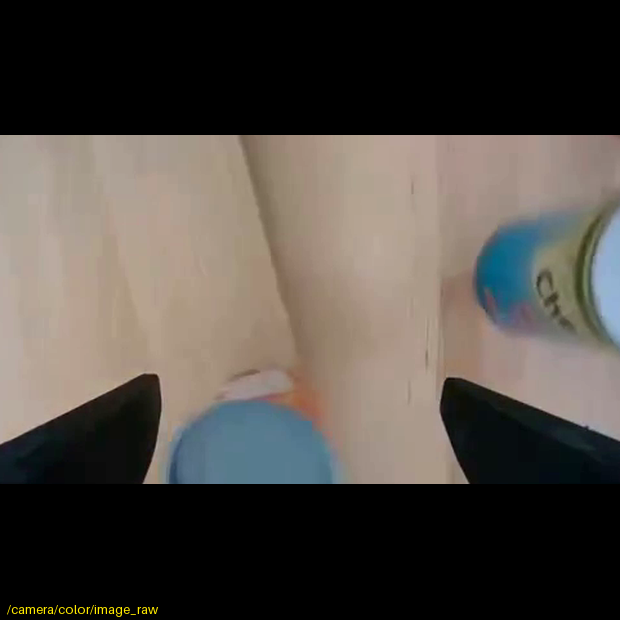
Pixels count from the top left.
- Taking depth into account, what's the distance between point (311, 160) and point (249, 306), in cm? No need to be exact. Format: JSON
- {"estimate_cm": 9}
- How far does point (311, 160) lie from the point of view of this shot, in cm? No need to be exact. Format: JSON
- {"estimate_cm": 24}
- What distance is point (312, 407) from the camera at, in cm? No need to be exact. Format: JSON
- {"estimate_cm": 25}
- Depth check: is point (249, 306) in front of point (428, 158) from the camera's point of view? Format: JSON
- {"estimate": true}
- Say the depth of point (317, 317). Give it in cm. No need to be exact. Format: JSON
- {"estimate_cm": 24}
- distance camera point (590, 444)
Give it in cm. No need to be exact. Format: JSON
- {"estimate_cm": 7}
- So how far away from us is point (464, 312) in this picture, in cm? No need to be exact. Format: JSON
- {"estimate_cm": 24}
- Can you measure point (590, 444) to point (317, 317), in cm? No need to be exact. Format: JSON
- {"estimate_cm": 17}
